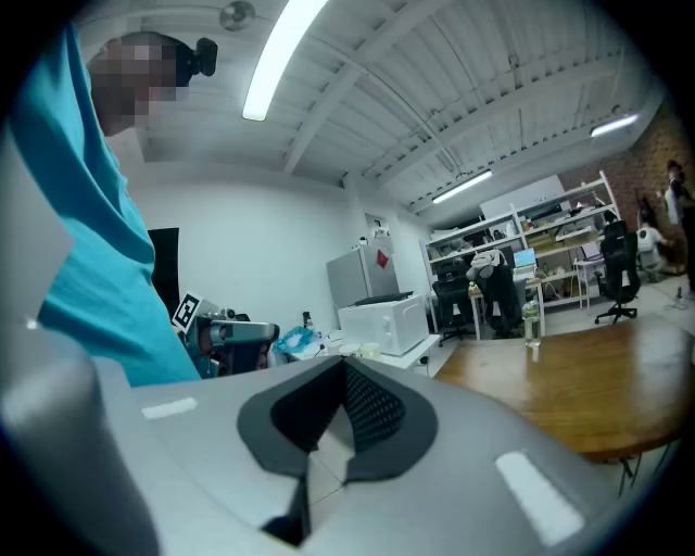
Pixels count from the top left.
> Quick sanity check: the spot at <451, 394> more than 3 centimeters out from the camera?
yes
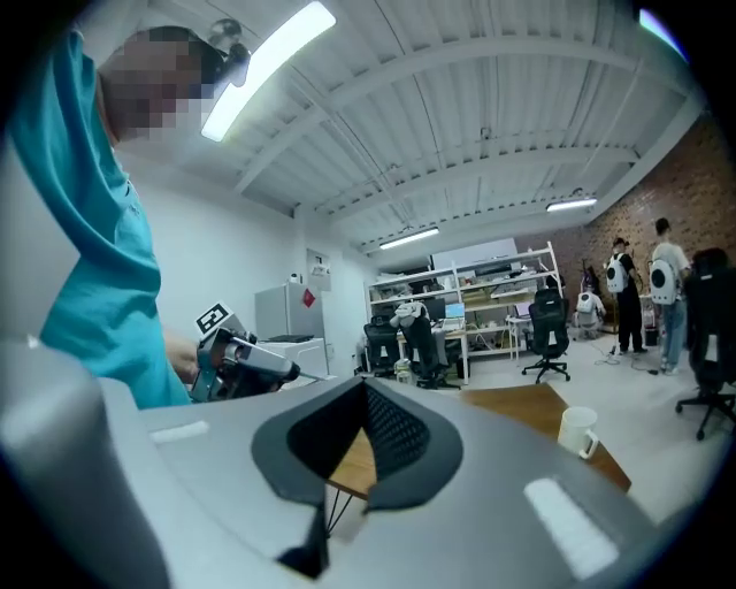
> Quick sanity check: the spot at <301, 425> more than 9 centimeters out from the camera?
no
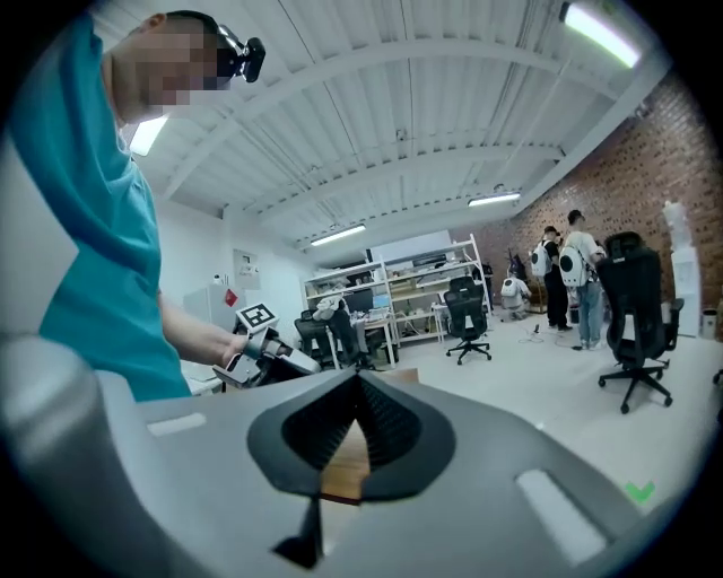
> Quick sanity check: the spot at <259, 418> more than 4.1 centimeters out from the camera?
yes
